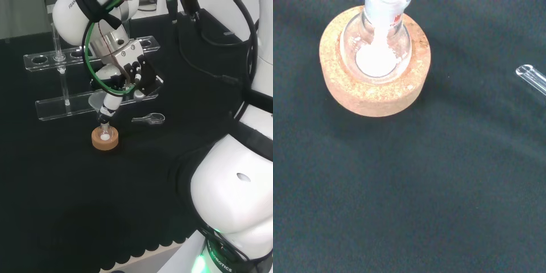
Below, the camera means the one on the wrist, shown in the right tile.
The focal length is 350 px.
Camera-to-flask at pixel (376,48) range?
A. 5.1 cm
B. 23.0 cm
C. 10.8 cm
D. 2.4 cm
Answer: B. 23.0 cm
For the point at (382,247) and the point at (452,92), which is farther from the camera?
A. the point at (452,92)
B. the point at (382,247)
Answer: A. the point at (452,92)
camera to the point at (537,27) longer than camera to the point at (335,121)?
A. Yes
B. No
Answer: A. Yes
